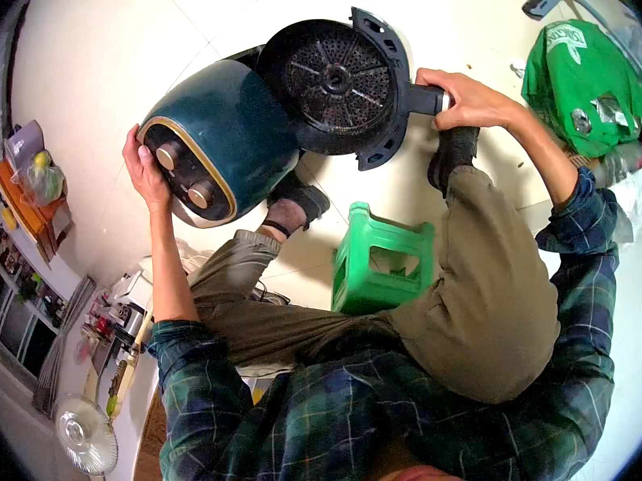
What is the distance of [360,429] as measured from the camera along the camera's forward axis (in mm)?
169

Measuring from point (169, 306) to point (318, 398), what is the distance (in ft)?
0.795

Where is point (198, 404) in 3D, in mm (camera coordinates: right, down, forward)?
(-133, 179, 200)

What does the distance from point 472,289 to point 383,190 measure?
0.565 m

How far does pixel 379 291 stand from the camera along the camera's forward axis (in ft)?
1.782

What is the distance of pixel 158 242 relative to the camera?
321 millimetres

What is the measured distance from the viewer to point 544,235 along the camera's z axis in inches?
9.14

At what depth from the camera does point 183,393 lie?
0.207 metres

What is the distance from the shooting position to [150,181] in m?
0.298

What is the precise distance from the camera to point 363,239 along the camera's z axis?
61.1 cm

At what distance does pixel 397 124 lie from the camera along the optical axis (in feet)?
0.936

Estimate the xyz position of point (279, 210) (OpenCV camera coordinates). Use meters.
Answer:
(-0.100, -0.072, 0.585)

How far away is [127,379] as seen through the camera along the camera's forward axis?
79.8 centimetres

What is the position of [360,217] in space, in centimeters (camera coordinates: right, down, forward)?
(10.5, -6.1, 65.6)
